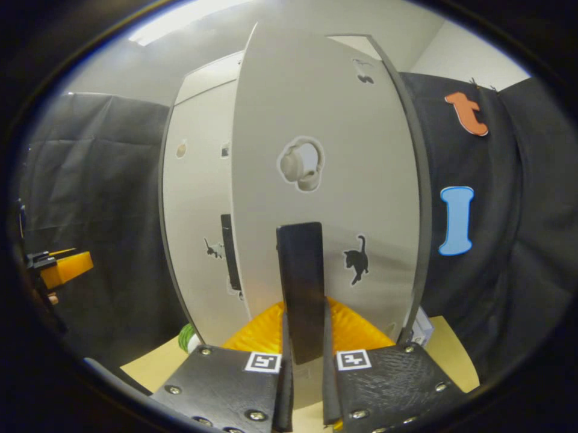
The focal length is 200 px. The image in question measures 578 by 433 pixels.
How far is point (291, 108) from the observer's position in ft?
0.413

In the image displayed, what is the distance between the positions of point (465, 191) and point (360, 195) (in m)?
0.730

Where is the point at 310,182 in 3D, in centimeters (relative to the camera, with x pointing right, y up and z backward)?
(1.5, 2.6, -12.9)

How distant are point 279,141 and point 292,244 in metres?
0.078

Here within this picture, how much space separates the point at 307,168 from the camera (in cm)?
12.9

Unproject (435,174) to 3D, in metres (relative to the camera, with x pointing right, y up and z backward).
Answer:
(0.573, 0.198, -0.593)

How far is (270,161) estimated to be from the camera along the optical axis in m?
0.124

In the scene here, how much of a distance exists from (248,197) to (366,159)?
0.095 m

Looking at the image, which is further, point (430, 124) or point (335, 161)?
point (430, 124)

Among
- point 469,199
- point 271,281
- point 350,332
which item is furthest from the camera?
point 469,199

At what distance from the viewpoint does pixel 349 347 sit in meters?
0.068

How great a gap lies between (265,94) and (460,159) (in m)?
0.813

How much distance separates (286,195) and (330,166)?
4.0cm

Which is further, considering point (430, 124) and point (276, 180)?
point (430, 124)

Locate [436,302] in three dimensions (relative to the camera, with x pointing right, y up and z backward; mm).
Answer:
(645, -434, -599)

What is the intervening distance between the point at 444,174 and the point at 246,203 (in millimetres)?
796

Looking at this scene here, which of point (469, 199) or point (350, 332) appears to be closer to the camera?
point (350, 332)

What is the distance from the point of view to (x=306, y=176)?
129mm

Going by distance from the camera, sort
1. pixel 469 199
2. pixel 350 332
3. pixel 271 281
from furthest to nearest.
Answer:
pixel 469 199
pixel 271 281
pixel 350 332

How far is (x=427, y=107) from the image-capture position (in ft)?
1.882

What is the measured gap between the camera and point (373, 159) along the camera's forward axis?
0.140 metres

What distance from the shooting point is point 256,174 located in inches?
4.80

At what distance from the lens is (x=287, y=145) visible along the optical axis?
12.5cm
